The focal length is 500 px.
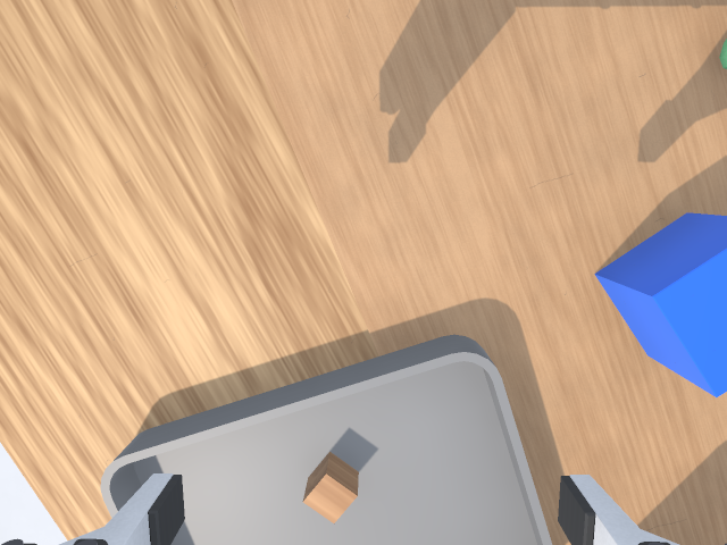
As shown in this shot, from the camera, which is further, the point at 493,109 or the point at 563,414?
the point at 563,414

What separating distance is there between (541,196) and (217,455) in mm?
214

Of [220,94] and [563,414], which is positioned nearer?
[220,94]

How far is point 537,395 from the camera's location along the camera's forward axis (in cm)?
26.0

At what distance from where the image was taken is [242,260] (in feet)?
0.827

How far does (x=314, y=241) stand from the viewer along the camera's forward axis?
0.250 metres

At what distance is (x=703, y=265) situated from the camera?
194mm

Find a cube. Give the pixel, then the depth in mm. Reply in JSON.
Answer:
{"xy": [678, 298], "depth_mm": 196}

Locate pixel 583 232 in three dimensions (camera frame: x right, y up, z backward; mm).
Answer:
(109, 20, -245)

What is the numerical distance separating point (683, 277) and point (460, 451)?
0.448 ft

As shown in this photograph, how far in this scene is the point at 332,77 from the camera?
23.4cm

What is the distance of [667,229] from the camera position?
23.9cm

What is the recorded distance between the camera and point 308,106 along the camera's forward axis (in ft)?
0.776

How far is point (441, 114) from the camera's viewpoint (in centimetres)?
23.6

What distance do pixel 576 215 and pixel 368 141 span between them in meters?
0.108

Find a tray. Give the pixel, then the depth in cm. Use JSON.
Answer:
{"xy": [385, 434], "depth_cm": 26.1}

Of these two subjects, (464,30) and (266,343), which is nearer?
(464,30)

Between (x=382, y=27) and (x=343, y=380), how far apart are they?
0.549 feet

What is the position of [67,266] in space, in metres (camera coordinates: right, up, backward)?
(-0.152, 0.003, -0.254)

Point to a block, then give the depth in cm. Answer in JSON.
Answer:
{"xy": [332, 487], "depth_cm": 24.4}
